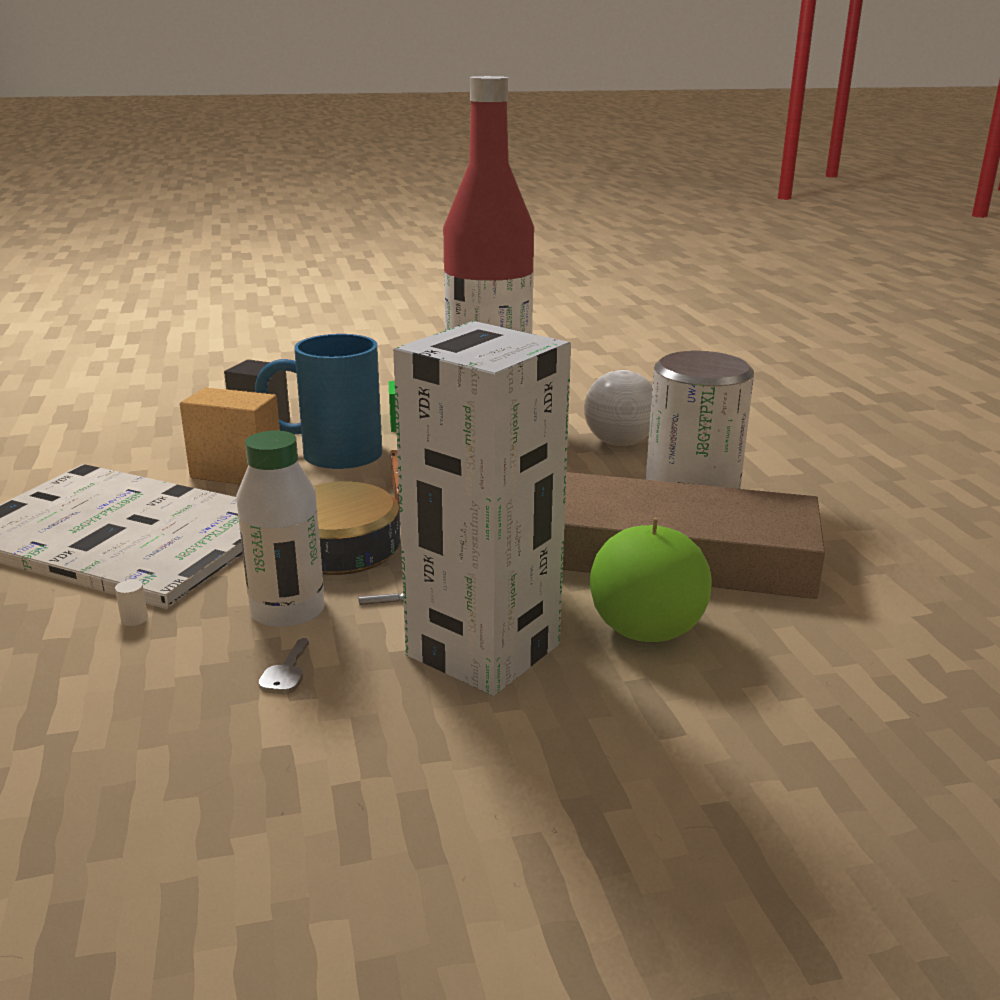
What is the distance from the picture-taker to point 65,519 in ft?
2.432

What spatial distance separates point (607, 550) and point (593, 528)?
0.247 ft

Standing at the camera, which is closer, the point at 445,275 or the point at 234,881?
the point at 234,881

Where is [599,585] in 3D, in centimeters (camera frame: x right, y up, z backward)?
(5.9, -5.1, -60.1)

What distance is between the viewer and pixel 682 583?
58.4 centimetres

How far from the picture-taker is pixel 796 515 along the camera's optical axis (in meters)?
0.698

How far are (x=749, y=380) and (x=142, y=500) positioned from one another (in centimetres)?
46.4

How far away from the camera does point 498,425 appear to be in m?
0.501

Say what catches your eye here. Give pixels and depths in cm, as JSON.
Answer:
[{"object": "bottle", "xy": [279, 533], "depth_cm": 60.5}, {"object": "box", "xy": [482, 498], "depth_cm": 52.1}]

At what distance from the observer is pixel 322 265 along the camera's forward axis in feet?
5.044

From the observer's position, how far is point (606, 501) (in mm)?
716

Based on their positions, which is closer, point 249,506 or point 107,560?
point 249,506

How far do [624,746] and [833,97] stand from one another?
492.8cm

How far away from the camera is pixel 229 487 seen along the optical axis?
818mm

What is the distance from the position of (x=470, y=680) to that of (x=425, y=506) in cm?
10.5

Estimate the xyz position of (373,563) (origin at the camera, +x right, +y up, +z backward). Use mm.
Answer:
(-87, -43, -694)

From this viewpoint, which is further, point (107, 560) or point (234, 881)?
point (107, 560)

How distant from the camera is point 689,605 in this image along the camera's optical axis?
0.588m
